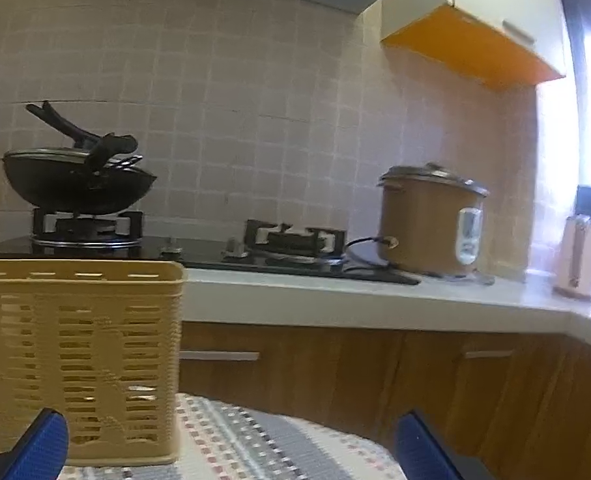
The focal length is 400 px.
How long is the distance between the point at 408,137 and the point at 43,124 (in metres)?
1.05

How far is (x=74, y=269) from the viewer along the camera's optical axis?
281 mm

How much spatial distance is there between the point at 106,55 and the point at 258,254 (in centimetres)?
69.9

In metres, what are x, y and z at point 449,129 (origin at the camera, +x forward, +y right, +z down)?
(1.265, 0.527, -0.387)

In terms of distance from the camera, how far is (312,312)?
501mm

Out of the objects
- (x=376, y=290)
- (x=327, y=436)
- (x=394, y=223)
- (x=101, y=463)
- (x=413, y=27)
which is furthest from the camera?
(x=413, y=27)

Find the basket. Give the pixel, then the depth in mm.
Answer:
[62, 360], 220 mm

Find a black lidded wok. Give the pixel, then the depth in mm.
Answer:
(78, 181), 571 mm

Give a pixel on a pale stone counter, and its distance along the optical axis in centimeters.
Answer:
(303, 299), 49.5 centimeters

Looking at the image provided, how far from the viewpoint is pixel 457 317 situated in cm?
58.3

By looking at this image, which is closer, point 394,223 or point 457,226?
point 457,226

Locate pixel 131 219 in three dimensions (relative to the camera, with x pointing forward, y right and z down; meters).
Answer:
(0.719, -0.307, -0.045)

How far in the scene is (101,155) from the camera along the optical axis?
1.626ft

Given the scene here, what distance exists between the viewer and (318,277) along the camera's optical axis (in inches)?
23.85

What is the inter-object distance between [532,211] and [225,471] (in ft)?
4.24

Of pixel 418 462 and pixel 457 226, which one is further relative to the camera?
pixel 457 226

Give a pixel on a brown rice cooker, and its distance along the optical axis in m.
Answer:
(429, 220), 0.874 m

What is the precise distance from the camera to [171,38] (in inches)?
37.87

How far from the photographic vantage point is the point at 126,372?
9.39 inches

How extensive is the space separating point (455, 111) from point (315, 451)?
1275 millimetres

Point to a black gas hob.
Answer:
(172, 254)

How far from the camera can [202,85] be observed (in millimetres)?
1002
